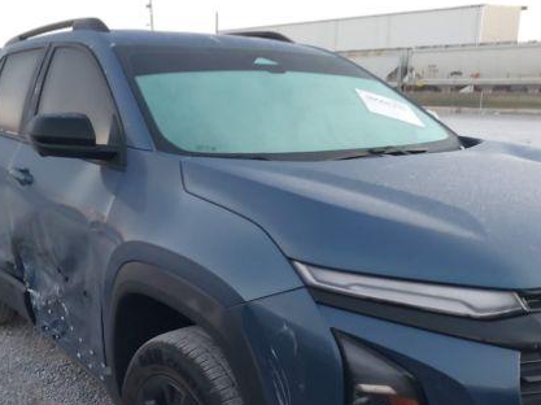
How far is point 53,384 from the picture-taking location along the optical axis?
3.37 metres

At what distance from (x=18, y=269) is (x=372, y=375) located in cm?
231

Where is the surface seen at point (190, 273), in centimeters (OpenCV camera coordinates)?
(-24, 21, 184)

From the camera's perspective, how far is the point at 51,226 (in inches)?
107

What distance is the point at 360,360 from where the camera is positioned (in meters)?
1.47

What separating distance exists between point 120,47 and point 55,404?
1.81 m

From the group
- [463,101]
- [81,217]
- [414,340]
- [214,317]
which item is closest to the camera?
[414,340]

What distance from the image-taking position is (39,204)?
2.82 m

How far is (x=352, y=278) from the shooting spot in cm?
157

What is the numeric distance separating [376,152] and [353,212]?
2.93 feet

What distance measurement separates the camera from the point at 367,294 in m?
1.54

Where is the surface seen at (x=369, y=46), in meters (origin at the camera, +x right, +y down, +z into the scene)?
(7.34, -11.62, 48.49)

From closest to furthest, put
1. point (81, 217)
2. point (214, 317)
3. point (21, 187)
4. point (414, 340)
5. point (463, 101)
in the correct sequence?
point (414, 340)
point (214, 317)
point (81, 217)
point (21, 187)
point (463, 101)

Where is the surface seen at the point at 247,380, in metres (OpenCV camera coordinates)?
(-0.06, 0.47, 1.63)

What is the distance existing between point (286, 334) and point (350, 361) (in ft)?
0.58

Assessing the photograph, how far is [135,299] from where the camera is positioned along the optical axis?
219 centimetres

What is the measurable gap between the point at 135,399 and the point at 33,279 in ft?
3.93

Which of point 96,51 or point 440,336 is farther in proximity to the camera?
point 96,51

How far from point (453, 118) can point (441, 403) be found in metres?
27.2

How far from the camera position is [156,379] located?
200 cm

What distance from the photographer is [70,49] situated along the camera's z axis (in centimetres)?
300

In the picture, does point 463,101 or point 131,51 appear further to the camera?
point 463,101

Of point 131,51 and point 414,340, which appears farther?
point 131,51
